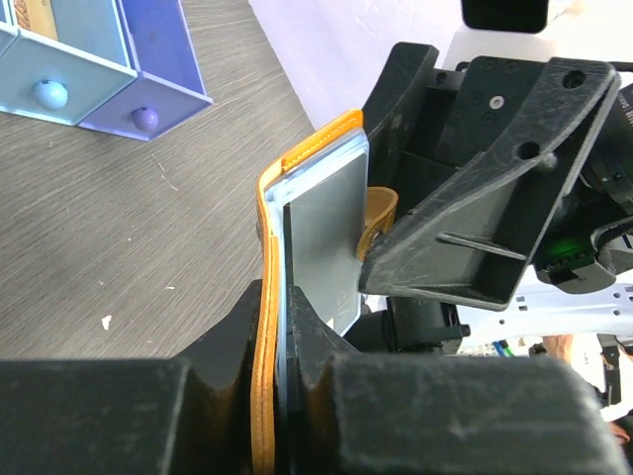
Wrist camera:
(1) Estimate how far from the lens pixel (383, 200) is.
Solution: About 0.204 metres
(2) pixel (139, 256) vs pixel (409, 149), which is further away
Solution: Pixel (139, 256)
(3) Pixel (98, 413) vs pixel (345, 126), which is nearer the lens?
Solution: Pixel (98, 413)
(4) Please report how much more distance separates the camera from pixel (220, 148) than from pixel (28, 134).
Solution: About 0.189 metres
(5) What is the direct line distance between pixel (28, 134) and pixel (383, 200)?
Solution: About 0.241 metres
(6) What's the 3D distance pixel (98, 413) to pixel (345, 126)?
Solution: About 0.137 metres
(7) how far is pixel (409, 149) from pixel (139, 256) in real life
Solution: About 0.218 metres
